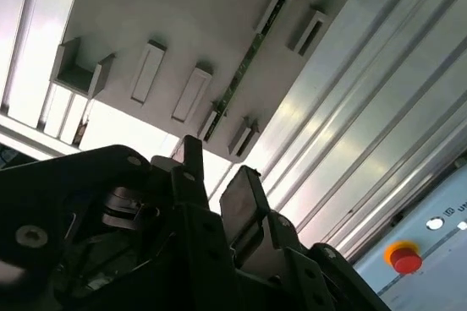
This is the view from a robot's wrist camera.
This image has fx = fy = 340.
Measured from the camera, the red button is 36.2 cm away.
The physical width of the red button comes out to 2.8 cm.
